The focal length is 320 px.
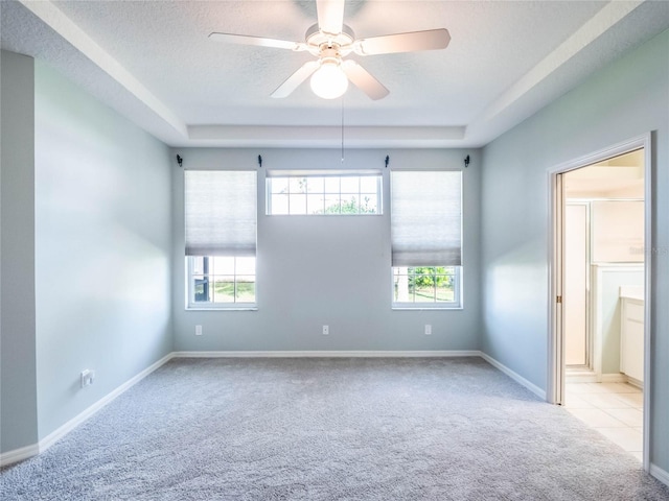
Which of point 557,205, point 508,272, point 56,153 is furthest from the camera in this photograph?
point 508,272

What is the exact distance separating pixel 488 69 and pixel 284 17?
1580 millimetres

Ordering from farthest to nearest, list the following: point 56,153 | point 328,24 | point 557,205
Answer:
point 557,205
point 56,153
point 328,24

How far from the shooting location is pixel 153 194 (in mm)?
3500

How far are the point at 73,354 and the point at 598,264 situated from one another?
4788 mm

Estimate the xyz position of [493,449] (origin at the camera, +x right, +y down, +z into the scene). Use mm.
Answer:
(1073, 1340, 2131)

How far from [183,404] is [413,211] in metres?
3.19

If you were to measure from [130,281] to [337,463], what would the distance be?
8.30 ft

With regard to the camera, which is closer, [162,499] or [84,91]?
[162,499]

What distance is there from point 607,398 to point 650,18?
2984 millimetres

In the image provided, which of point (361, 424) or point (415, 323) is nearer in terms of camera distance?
point (361, 424)

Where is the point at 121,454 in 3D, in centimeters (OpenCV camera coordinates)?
(-140, 135, 209)

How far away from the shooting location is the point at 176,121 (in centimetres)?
329

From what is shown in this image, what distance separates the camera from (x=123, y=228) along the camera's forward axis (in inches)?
118

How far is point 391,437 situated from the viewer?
7.39ft

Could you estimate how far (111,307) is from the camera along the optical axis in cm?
283

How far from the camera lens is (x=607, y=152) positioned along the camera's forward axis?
7.20ft

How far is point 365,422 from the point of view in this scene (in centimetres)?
245

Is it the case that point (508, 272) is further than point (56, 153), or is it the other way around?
point (508, 272)

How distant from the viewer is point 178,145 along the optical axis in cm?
382

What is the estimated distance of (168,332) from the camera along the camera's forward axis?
12.6 ft

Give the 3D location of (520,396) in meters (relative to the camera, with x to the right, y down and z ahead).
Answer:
(1.70, 1.34, 2.90)

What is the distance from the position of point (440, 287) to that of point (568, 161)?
201 cm
